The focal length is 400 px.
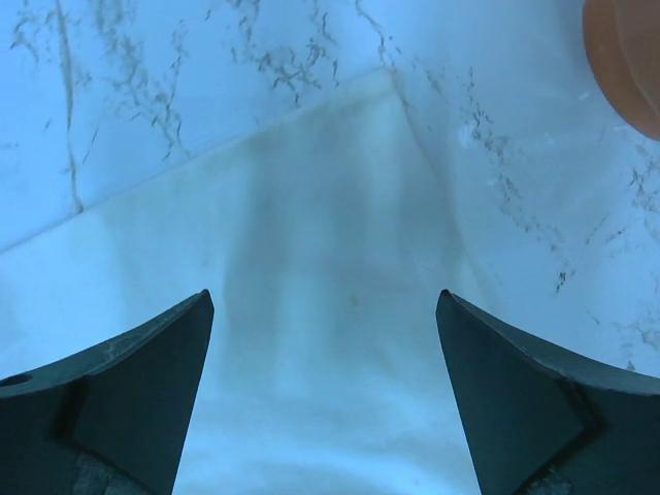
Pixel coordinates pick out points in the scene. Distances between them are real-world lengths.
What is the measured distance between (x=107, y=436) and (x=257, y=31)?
0.147 meters

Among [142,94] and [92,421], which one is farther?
[142,94]

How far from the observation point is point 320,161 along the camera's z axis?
164 millimetres

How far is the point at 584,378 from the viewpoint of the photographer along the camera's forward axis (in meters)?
0.072

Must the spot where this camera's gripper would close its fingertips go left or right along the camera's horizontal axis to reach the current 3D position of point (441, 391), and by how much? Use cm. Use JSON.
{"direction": "right", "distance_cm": 5.2}

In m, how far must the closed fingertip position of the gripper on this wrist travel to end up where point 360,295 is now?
0.026

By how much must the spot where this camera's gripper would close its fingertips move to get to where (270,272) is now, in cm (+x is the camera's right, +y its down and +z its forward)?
(-2.2, -1.1, 2.0)

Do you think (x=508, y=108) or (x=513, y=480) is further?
(x=508, y=108)

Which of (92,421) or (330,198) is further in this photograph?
(330,198)

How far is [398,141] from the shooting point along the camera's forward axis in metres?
0.164

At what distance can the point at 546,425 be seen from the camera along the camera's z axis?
0.251ft

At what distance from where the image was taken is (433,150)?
0.164m

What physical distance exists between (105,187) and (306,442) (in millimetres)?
139

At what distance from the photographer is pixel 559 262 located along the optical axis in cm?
17.0

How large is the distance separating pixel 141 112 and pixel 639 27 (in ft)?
0.580

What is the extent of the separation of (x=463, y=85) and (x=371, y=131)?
41 mm

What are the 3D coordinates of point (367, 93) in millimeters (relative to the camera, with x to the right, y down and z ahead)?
(16, -62, 161)

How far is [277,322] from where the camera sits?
0.171 m

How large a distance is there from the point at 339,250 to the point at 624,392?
0.117 metres

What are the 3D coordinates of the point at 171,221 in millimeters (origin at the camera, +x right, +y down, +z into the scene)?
(-65, -11, 166)

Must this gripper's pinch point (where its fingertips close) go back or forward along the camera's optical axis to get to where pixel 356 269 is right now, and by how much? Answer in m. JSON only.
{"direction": "forward", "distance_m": 0.020}

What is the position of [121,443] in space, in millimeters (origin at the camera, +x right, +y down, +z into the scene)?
(-45, 42, 86)

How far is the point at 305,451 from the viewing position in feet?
0.583

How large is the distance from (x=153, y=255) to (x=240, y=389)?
0.224ft

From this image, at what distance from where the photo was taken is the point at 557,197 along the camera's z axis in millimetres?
167
